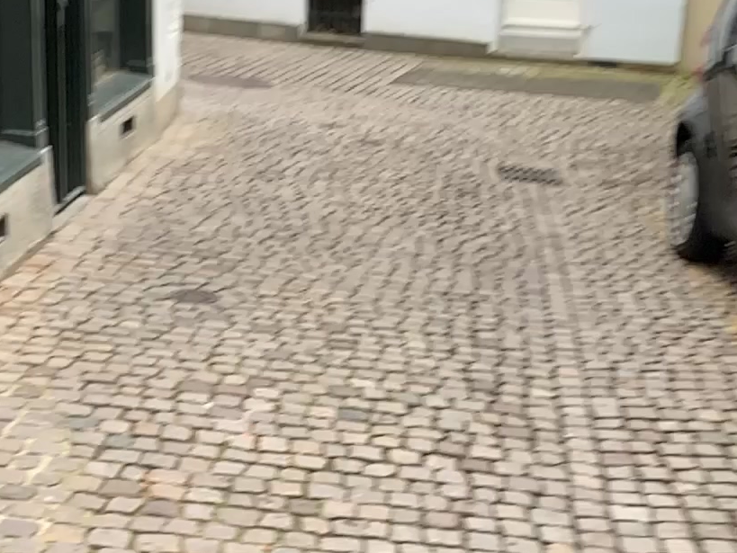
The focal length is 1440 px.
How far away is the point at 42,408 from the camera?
4.15 meters

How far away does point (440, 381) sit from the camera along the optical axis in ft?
15.5

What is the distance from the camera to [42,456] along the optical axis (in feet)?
12.5

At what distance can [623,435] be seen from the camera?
4.34m

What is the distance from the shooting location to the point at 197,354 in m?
4.77
